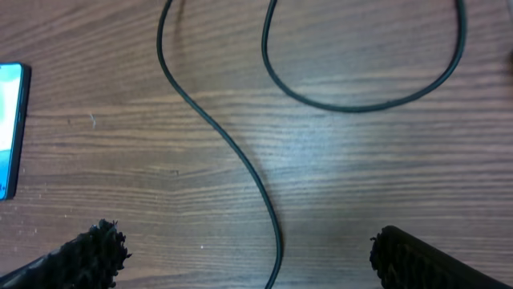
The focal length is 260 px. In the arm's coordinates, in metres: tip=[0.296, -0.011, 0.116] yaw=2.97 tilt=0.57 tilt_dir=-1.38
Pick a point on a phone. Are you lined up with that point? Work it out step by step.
Phone: pixel (14, 71)
Spot straight below the gripper: (288, 199)
Offset right in the picture ≈ -0.313 m
Offset up in the picture ≈ 0.136 m
Picture right, in the arm's axes = (cos(yaw), sin(yaw)) = (cos(2.97), sin(2.97)) = (-0.985, 0.171)
Picture up, in the arm's axes = (-sin(yaw), cos(yaw)) = (-0.171, -0.985)
Move = offset right × picture right + offset up × picture up = -0.313 × (-0.985, 0.171) + 0.136 × (-0.171, -0.985) = (0.285, -0.187) m
Goal = tip + move = (0.296, -0.011) + (0.285, -0.187) = (0.581, -0.198) m
Distance to move = √(0.285² + (-0.187)²) = 0.341 m
Lined up (within 0.02 m)? 0.341 ≥ 0.02, so no
